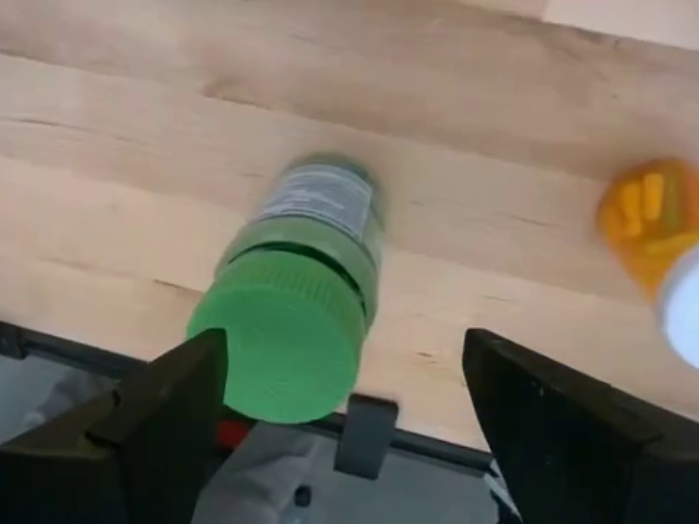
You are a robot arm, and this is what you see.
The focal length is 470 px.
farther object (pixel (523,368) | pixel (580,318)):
Pixel (580,318).
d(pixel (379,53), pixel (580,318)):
138 millimeters.
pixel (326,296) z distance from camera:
113 millimeters.
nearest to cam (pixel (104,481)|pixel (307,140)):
Pixel (104,481).
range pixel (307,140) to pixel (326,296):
93 millimeters.
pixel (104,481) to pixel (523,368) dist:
68 millimeters.
